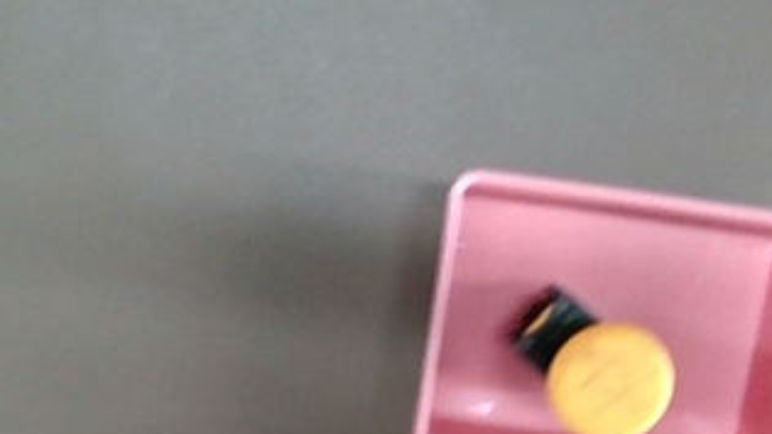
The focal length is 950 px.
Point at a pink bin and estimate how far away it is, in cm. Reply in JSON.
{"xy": [765, 302], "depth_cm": 37.2}
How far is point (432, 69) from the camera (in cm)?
35.9
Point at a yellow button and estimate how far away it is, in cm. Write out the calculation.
Pixel: (613, 373)
Opposite edges: (566, 427), (655, 338)
Span in the image = sqrt((655 - 566)^2 + (427 - 338)^2) = 126 px
Physical span: about 3.9 cm
Depth = focal length * physical span / span in the image = 950 * 3.9 / 126 = 29.4 cm
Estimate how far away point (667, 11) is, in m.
0.354
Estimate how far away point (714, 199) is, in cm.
36.7
